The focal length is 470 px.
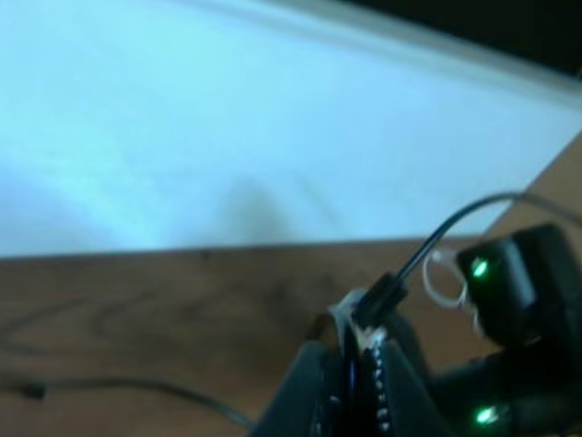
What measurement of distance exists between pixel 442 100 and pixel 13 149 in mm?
522

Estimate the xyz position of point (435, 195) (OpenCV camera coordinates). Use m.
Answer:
(0.268, -0.043, 0.840)

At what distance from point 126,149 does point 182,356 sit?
0.827ft

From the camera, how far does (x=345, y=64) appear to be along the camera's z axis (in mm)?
545

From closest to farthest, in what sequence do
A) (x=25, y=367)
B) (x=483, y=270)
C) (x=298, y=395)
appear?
(x=298, y=395), (x=483, y=270), (x=25, y=367)

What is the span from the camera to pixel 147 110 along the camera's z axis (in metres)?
0.504

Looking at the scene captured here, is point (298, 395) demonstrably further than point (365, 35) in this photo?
No

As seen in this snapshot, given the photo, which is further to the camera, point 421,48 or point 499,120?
point 499,120

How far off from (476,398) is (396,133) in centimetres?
46.4

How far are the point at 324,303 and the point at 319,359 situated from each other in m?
0.653

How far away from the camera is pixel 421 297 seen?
2.688ft

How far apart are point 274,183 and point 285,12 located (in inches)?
9.70

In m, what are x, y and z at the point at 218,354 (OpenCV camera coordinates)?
(-0.088, 0.169, 0.608)

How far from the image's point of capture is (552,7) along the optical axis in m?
0.628

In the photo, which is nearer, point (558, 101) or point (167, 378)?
point (167, 378)

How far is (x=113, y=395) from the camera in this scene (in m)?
0.531

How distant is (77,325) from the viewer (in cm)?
56.9

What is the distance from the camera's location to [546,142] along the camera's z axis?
32.94 inches

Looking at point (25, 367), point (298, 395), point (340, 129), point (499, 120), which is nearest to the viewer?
point (298, 395)

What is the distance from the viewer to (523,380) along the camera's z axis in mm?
260

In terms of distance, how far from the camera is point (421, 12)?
0.569m

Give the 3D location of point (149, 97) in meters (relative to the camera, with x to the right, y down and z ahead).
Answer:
(-0.142, -0.123, 0.493)

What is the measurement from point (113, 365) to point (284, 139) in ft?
1.075
